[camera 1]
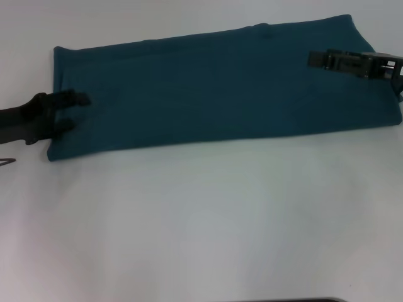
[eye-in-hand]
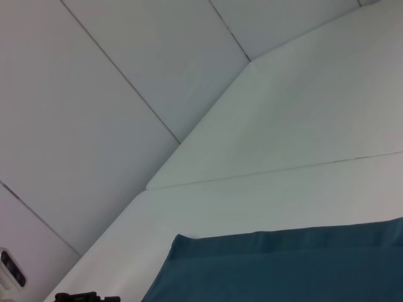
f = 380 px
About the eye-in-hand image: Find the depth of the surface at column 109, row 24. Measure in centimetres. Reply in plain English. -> That's 101.9cm.
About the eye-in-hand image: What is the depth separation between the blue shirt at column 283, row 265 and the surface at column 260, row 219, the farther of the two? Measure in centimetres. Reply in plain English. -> Looks like 10.2cm.
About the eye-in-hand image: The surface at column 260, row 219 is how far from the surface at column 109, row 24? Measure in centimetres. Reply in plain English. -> Roughly 74.0cm.
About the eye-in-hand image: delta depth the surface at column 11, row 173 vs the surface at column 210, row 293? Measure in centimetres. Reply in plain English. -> The gap is 39.5cm.
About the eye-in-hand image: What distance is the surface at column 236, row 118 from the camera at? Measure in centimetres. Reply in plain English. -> The camera is 90.9cm from the surface at column 236, row 118.
